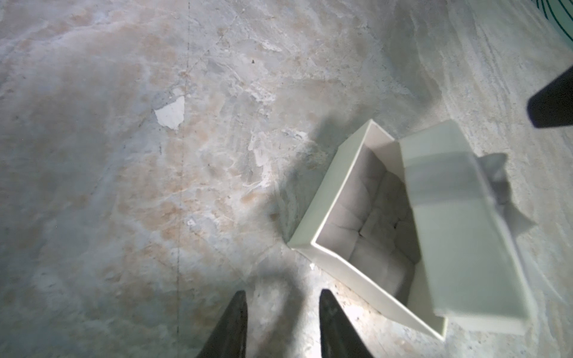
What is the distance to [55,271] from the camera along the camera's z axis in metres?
0.083

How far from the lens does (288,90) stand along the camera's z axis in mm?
140

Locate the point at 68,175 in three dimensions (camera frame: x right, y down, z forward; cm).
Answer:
(-10.0, -0.3, 9.3)

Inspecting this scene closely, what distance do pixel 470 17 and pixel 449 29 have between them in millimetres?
57

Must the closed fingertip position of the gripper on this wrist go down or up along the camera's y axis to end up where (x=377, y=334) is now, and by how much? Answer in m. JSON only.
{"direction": "down", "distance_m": 0.029}

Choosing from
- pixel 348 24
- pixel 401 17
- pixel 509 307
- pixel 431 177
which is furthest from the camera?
pixel 401 17

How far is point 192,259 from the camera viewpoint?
9.8 cm

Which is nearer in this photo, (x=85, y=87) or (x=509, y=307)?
(x=509, y=307)

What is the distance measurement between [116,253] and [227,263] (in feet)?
0.162

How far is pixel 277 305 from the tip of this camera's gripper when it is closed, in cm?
1.1

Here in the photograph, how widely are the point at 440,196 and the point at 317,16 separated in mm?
163

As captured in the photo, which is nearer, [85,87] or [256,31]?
[85,87]

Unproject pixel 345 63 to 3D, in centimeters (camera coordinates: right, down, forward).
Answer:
(5.1, -9.1, 16.3)

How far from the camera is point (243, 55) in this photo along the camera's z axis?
13.8 centimetres

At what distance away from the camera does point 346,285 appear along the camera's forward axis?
0.370 ft

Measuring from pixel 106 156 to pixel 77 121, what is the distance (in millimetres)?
22

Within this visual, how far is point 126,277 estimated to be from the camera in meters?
0.089

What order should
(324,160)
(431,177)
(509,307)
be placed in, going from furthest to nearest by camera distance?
1. (324,160)
2. (431,177)
3. (509,307)

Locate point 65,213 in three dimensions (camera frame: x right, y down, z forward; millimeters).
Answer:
(-97, 13, 89)

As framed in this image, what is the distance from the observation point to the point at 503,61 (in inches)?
9.33

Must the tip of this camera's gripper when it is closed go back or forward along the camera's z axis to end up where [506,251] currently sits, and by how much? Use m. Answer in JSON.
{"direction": "back", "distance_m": 0.022}

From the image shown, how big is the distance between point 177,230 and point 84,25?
0.401ft

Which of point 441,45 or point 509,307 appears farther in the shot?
point 441,45

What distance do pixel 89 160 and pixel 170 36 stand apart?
0.278 ft

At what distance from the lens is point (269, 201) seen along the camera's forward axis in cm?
11.6

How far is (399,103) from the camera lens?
0.168 m

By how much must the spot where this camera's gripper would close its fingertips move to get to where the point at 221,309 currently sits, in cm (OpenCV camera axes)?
(-2.9, 0.6, 0.0)
